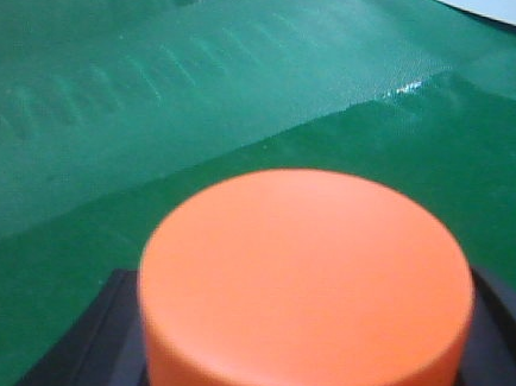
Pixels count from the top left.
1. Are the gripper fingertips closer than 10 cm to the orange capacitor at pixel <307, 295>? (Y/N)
Y
